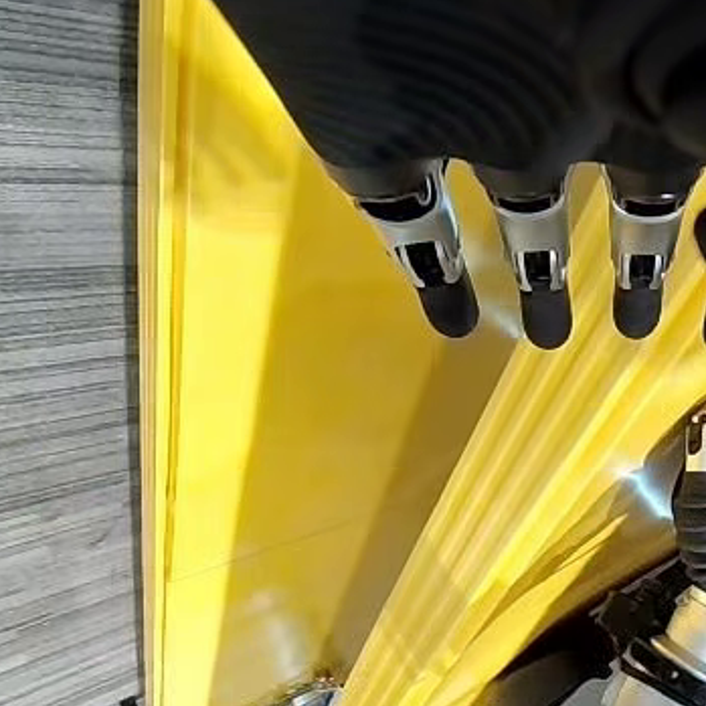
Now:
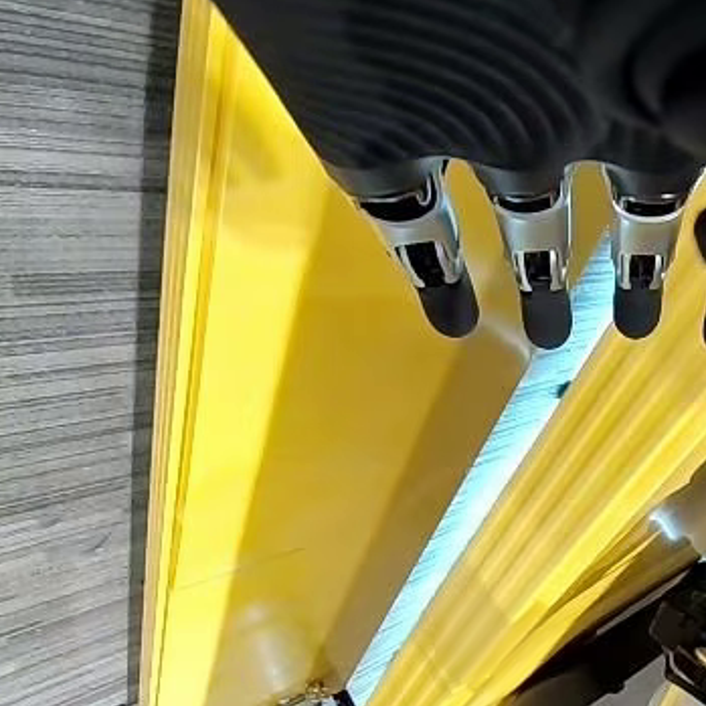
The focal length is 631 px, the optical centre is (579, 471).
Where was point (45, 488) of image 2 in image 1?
[44, 483]
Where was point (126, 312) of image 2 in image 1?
[114, 306]
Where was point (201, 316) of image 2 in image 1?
[178, 306]
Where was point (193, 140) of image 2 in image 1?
[157, 127]
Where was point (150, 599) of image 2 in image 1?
[149, 592]
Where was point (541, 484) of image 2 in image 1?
[489, 463]
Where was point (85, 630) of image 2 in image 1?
[93, 622]
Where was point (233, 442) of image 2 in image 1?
[220, 432]
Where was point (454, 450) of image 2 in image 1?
[449, 438]
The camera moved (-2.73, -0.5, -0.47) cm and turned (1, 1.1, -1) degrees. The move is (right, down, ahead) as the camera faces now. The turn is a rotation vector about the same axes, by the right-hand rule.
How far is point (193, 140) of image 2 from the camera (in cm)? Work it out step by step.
Match in image 1: (157, 127)
Lens distortion: small
Without the rotation = (157, 127) rotated by (-1, -1.1, 1) degrees = (149, 129)
Shift in x = 149 - 193 = -44 px
Pixels from centre = 149 - 579 = -430 px
Depth = (focal length × move right - pixels from centre × move ahead) / shift = (631 × (-2.73) - (-430) × (-0.47)) / (-44) = (-1722.63 - 202.1) / (-44) = -1924.73 / (-44) = 43.7 cm
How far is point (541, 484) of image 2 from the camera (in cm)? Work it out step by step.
Match in image 1: (489, 463)
Lens distortion: small
Without the rotation = (489, 463) rotated by (-1, -1.1, 1) degrees = (477, 472)
Shift in x = 477 - 541 = -64 px
Pixels from centre = 477 - 579 = -102 px
Depth = (focal length × move right - pixels from centre × move ahead) / shift = (631 × (-2.73) - (-102) × (-0.47)) / (-64) = (-1722.63 - 47.94) / (-64) = -1770.57 / (-64) = 27.7 cm
